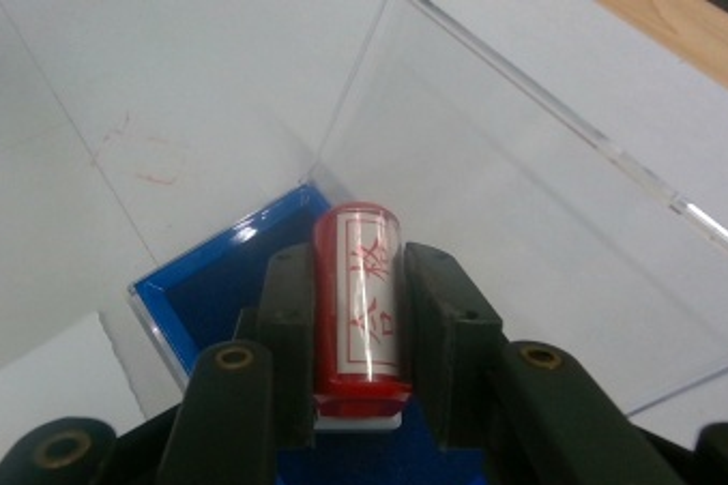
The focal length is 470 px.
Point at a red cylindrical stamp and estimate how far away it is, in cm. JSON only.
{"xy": [359, 370], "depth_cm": 8.4}
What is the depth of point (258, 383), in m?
0.065
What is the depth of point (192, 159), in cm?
22.2
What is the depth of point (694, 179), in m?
0.223
